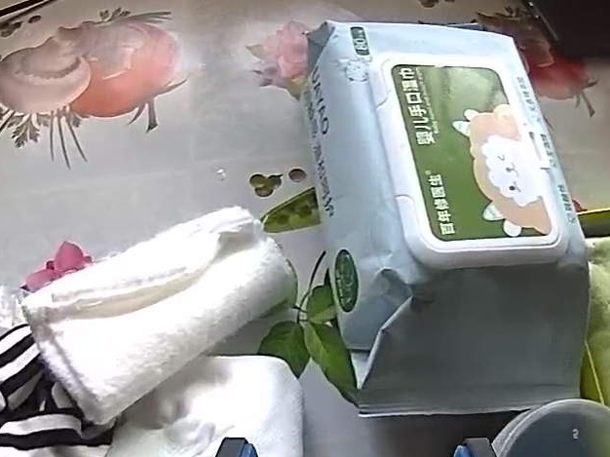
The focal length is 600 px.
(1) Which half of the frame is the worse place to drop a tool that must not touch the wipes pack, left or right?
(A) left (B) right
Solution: (B)
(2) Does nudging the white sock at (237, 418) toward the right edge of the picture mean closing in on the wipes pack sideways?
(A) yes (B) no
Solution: (A)
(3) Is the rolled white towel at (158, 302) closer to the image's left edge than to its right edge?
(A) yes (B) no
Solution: (A)
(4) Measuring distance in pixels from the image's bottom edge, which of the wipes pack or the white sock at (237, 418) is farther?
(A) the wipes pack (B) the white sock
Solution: (A)
